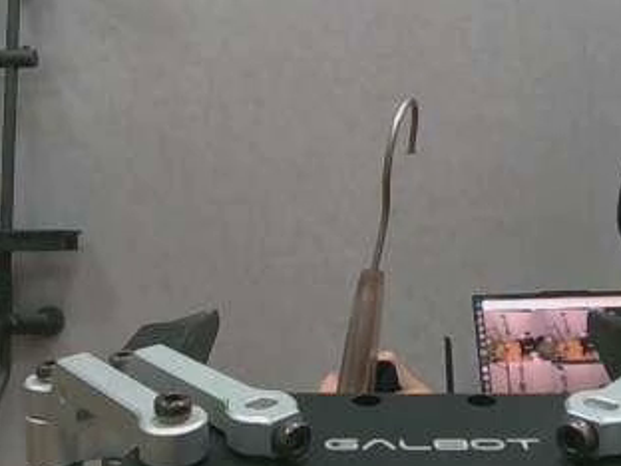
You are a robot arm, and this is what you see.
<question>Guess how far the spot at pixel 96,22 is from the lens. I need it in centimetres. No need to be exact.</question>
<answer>The spot at pixel 96,22 sits about 160 centimetres away.</answer>
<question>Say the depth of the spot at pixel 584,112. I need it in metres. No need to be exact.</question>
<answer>The depth is 1.56 metres.</answer>
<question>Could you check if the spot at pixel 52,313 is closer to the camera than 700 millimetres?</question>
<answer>No</answer>
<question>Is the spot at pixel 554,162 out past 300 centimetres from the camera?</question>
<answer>No</answer>
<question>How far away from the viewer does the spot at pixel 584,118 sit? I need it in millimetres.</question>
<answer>Depth: 1559 millimetres.</answer>
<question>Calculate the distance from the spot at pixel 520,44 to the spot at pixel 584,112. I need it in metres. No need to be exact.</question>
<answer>Best guess: 0.19 metres.</answer>
